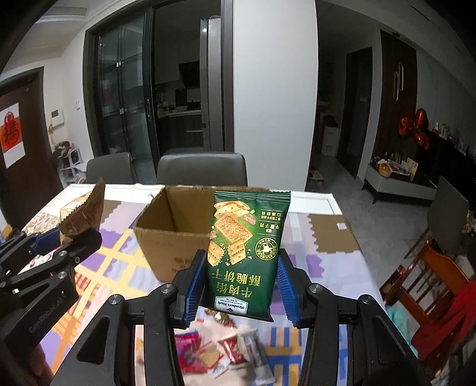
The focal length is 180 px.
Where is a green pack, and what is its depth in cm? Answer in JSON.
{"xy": [248, 249], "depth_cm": 10.7}
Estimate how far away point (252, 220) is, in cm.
11.2
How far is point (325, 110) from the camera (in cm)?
310.2
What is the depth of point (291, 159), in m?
1.364
